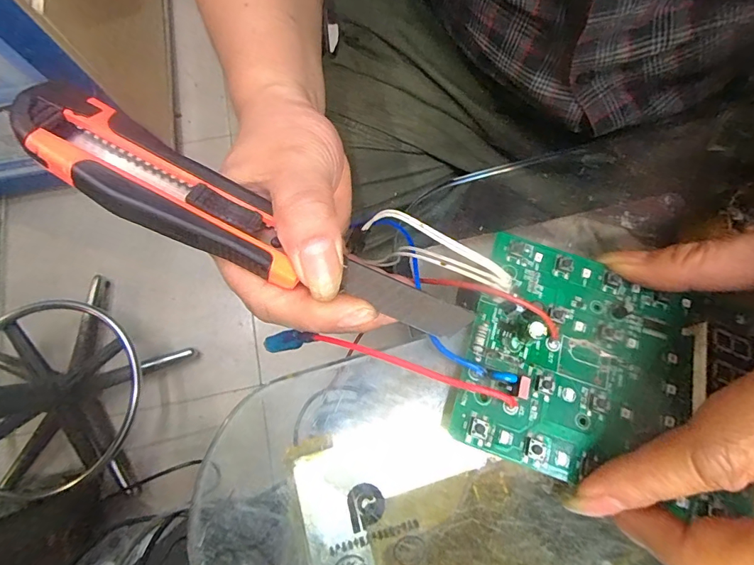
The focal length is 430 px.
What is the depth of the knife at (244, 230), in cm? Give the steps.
Edges: (20, 93), (444, 338)
Physical size across the line of sight ≈ 20.5 cm
Size in the image = sqrt((444 - 20)^2 + (338 - 93)^2) = 490 px
Distance = focal length * physical size / size in the image = 430 * 20.5 / 490 = 18.0 cm
